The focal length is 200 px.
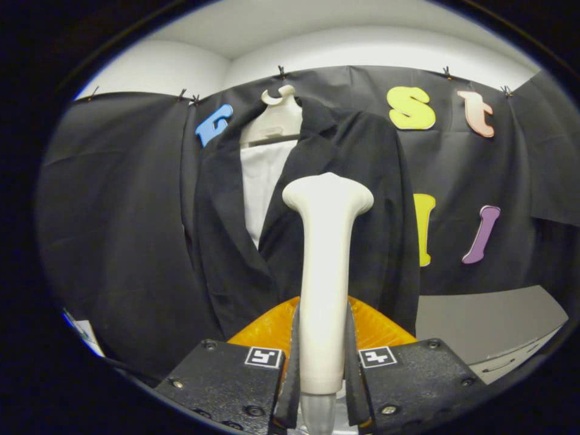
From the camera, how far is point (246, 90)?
807 mm

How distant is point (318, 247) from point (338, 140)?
208 mm

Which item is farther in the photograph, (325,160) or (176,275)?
(176,275)

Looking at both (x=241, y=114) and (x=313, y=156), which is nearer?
(x=313, y=156)

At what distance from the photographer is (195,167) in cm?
94.1

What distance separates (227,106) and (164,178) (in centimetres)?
53.6

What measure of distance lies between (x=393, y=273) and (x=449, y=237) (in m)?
0.515

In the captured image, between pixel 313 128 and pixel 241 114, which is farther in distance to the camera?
pixel 241 114

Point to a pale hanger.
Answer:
[273,121]

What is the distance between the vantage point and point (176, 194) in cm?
92.0

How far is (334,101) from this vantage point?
0.645 m

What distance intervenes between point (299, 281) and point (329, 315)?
0.188 m

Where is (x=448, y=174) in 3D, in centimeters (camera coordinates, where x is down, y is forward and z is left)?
(-18.7, 50.9, -55.8)

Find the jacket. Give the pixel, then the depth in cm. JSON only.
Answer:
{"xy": [320, 154], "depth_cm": 25.9}

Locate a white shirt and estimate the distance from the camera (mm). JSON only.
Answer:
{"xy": [260, 181], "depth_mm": 318}

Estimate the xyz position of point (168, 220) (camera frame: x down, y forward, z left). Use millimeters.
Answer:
(16, 877, 647)

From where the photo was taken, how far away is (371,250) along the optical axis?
247 mm

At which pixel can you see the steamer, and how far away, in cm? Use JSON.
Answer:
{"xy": [325, 272], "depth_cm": 11.9}

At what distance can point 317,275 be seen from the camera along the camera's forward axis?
11.9cm

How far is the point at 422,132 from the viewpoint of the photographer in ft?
1.733

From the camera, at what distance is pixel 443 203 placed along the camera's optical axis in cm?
53.7
